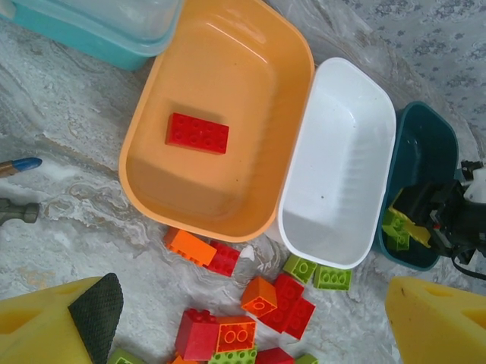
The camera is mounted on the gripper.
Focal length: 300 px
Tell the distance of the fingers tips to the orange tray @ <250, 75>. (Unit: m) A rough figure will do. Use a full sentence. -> The gap between the jaw tips and the orange tray @ <250, 75> is about 0.32 meters.
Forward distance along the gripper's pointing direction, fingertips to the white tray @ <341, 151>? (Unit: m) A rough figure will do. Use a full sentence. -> The along-axis distance from the fingertips to the white tray @ <341, 151> works out to 0.36 meters.
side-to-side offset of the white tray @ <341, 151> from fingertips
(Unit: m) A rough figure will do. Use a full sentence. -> Measured sideways from the fingers, the position of the white tray @ <341, 151> is 0.14 meters to the right.
